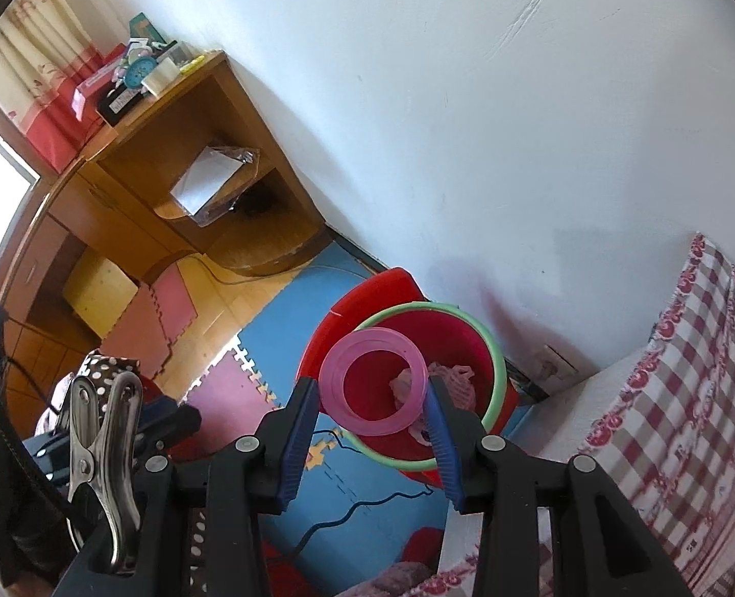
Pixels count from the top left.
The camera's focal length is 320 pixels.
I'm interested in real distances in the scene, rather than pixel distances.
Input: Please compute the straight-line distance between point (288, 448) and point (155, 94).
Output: ~834 mm
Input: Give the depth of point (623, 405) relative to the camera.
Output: ~116 mm
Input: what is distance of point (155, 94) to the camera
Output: ~502 mm
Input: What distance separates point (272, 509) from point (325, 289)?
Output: ~1044 mm
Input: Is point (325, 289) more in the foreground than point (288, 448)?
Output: No
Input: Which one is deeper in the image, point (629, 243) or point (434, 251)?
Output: Point (434, 251)
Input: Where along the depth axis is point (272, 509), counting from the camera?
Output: ~64 mm
